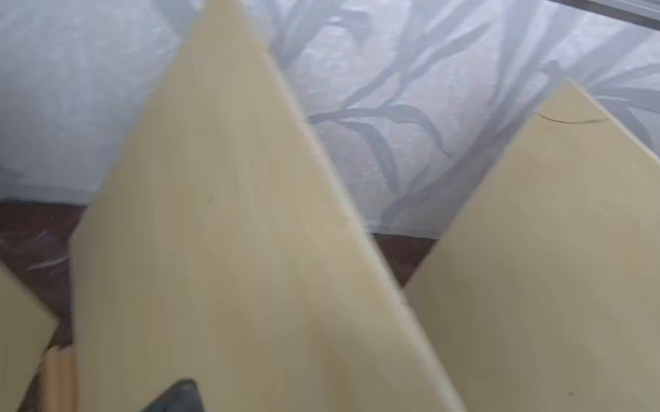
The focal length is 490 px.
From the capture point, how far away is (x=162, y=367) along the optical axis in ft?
1.178

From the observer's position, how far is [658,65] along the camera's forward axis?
54.8 centimetres

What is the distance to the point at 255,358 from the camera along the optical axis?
0.277 metres

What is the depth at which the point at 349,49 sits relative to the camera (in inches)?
22.16

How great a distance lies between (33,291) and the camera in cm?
58.2

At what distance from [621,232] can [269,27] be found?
0.409 meters

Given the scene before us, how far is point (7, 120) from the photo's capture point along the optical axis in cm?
64.0

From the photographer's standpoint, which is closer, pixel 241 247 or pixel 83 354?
pixel 241 247

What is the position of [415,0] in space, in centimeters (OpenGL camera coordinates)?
(9.6, 21.5, -51.9)

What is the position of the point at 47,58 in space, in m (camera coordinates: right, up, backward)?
(-0.290, 0.153, -0.588)

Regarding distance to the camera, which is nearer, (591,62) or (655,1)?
(655,1)

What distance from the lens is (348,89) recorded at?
1.959ft

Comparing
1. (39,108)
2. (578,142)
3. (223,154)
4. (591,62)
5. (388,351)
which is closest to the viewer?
(388,351)

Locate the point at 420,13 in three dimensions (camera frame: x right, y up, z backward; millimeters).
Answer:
(103, 205, -528)

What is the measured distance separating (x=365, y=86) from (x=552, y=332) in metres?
0.341

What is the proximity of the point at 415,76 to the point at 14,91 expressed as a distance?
43.9cm

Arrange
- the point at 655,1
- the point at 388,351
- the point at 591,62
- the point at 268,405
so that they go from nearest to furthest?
the point at 388,351, the point at 268,405, the point at 655,1, the point at 591,62

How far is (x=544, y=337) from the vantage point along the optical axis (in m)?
0.395

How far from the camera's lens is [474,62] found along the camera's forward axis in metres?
0.564

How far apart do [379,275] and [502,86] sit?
1.472 feet

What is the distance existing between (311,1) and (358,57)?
0.269 feet

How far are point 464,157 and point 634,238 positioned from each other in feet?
1.099

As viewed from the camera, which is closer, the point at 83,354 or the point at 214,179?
the point at 214,179
